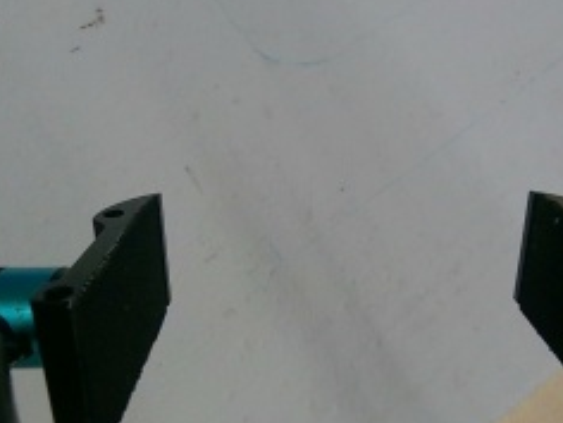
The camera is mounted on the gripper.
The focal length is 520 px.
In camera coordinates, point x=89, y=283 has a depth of 69 millimetres.
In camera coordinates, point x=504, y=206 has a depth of 267 millimetres.
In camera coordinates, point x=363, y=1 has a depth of 277 millimetres.
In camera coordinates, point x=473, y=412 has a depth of 252 millimetres.
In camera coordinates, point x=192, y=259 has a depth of 251 millimetres.
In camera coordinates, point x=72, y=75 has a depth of 260 millimetres.
